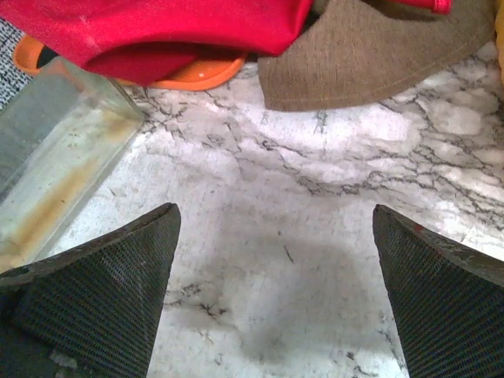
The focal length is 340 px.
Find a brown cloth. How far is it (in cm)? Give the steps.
Pixel: (368, 49)
Edges: (259, 78), (494, 0)
Size in pixels = sqrt((494 - 259)^2 + (78 - 0)^2) = 248 px
True size: about 15.8 cm
Depth = focal length * true size / size in pixels = 340 * 15.8 / 248 = 21.7 cm
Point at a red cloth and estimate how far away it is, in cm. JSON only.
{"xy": [132, 20], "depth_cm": 16.3}
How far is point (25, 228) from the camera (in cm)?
20.5
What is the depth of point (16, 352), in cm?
6.3
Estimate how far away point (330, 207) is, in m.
0.19
